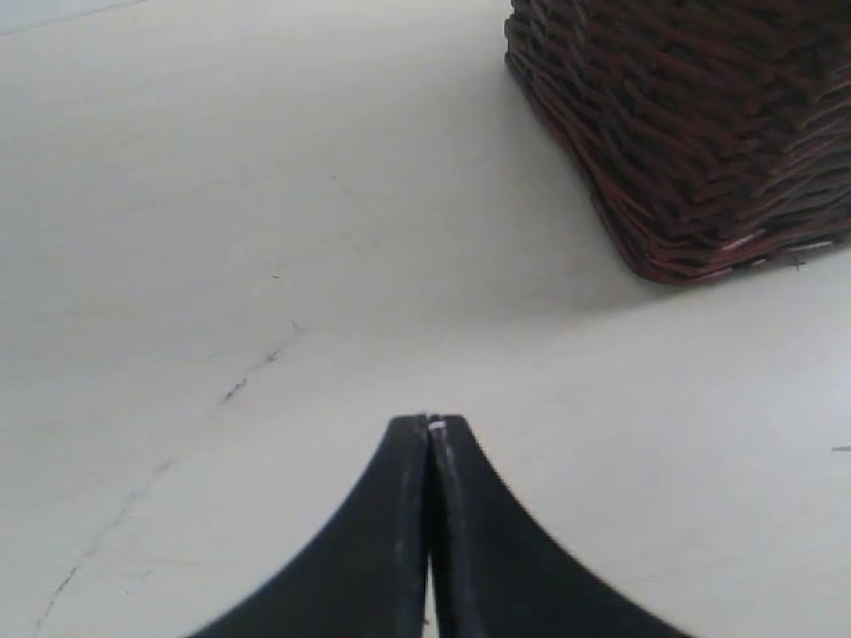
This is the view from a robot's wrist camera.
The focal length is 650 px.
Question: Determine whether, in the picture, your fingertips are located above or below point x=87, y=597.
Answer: above

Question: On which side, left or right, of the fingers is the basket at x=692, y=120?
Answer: right

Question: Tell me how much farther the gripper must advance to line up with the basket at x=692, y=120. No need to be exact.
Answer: 21 cm

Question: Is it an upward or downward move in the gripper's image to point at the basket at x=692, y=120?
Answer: up

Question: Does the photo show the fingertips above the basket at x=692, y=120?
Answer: no

